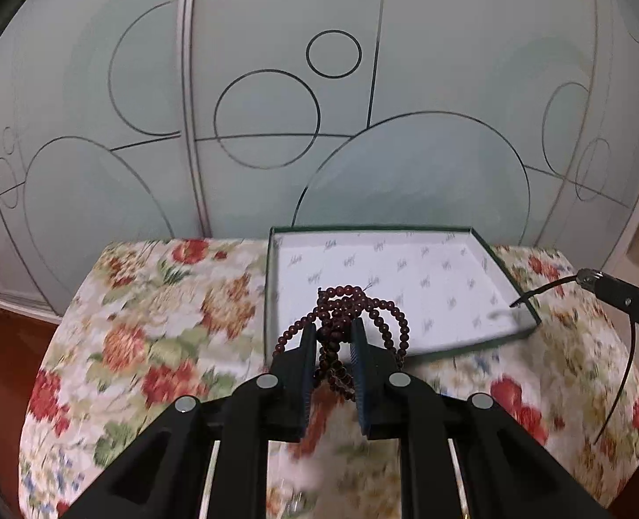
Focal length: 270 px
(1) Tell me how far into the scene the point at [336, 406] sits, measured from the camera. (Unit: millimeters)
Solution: 215 millimeters
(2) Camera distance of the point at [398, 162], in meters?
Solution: 0.375 meters
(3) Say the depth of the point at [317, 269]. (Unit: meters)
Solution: 0.352 meters
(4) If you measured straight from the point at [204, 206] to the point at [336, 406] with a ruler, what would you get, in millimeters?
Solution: 351 millimeters
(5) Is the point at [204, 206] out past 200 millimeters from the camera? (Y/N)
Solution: Y
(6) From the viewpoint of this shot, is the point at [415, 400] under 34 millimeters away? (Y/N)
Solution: N
